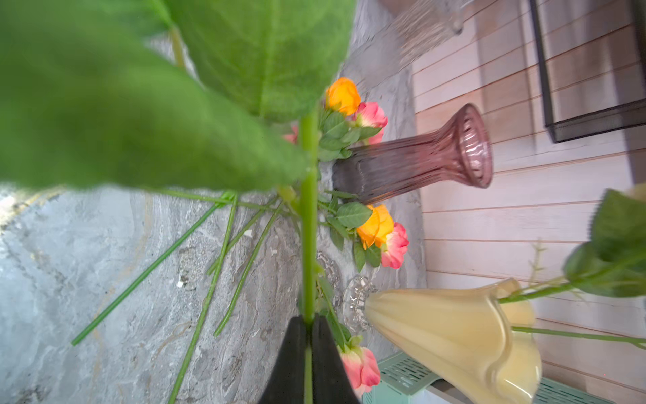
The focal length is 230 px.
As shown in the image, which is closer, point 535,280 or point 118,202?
point 118,202

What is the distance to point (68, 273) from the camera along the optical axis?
0.21 metres

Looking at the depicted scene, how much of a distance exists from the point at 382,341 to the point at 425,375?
0.273ft

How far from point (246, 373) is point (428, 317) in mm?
242

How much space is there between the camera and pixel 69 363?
0.664ft

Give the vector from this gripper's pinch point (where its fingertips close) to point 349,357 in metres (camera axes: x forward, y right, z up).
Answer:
(0.256, 0.060, -0.179)

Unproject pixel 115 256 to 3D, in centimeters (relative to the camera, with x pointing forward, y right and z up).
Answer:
(22.8, -19.6, -5.4)

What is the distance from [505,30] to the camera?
0.54 m

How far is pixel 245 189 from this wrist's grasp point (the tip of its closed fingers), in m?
0.07

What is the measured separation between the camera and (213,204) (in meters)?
0.29

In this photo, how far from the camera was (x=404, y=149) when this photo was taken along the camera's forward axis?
324 mm

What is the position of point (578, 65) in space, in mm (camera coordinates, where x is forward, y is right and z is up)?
(446, 531, 246)

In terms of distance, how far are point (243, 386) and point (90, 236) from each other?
23.8 centimetres

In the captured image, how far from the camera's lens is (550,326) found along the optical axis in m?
0.43

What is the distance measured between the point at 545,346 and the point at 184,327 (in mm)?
632

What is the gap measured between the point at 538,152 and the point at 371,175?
1.308 ft

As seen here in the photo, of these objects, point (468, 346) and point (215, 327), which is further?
point (215, 327)

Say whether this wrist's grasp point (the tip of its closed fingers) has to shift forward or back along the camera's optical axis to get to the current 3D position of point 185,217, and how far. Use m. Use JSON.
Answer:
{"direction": "forward", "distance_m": 0.173}

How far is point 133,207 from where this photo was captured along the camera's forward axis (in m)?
0.24

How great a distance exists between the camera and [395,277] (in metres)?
0.50

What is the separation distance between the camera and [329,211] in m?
0.40

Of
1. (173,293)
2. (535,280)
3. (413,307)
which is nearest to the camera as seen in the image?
(173,293)

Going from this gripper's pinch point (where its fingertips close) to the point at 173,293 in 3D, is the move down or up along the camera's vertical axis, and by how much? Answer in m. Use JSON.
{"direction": "down", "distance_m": 0.048}

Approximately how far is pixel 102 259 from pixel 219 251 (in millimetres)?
110

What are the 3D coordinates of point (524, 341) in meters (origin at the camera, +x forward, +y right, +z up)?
(0.283, 0.270, -0.167)

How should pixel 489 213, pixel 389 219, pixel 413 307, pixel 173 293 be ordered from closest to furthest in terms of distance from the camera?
pixel 173 293 < pixel 413 307 < pixel 389 219 < pixel 489 213

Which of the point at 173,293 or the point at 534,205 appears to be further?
the point at 534,205
